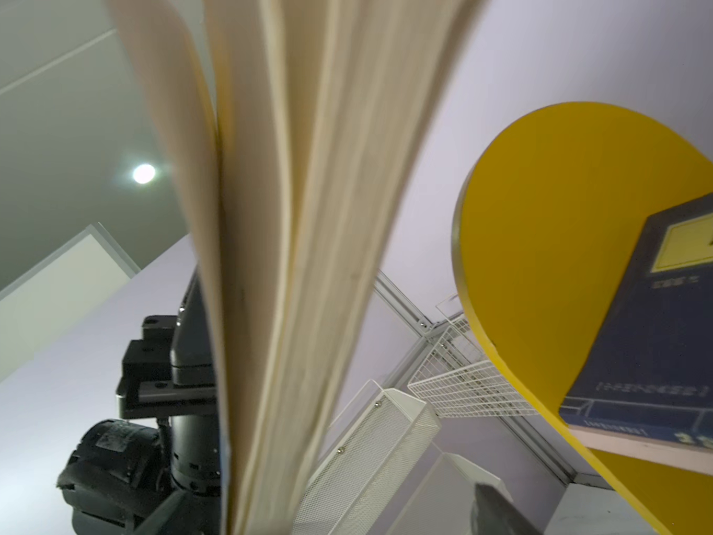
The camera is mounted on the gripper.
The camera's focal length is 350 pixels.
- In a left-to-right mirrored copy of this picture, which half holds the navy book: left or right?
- left
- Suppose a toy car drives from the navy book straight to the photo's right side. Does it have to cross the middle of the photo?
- no
